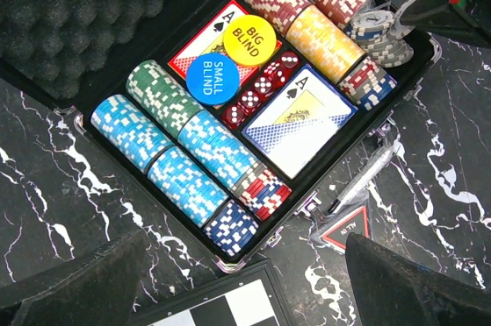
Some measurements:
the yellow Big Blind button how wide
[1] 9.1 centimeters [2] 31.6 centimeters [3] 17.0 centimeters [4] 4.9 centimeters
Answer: 4
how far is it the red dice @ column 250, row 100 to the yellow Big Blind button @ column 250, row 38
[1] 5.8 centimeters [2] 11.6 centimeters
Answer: 1
